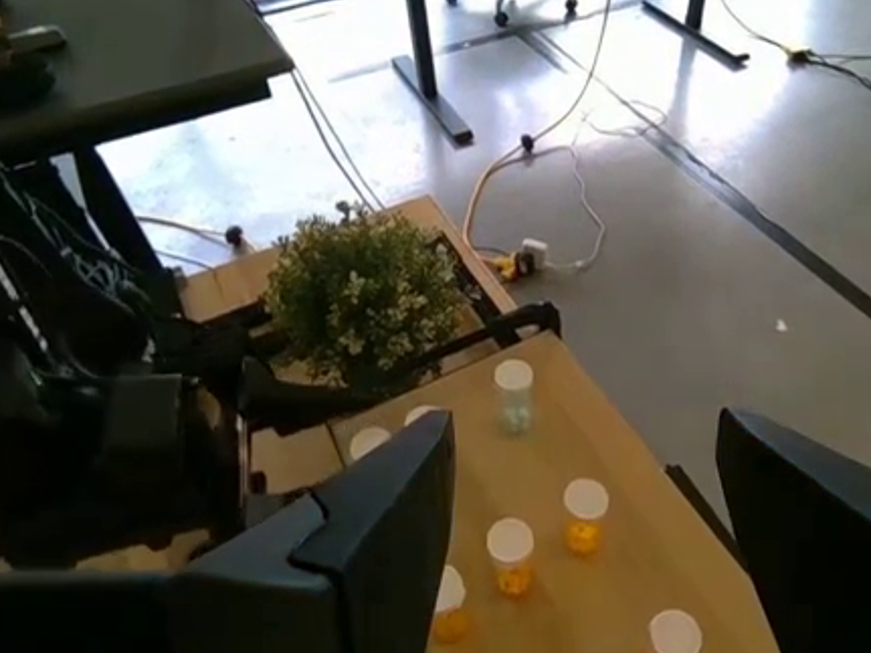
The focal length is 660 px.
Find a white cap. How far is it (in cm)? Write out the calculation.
Pixel: (675, 631)
Opposite edges: (651, 637), (702, 637)
Span in pixels = 702 - 651 = 51 px
Physical span ≈ 2.6 cm
Distance from the camera = focal length · physical span / span in pixels = 660 · 2.6 / 51 = 33.6 cm
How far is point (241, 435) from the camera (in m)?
0.39
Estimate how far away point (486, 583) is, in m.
0.42
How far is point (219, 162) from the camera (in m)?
2.50
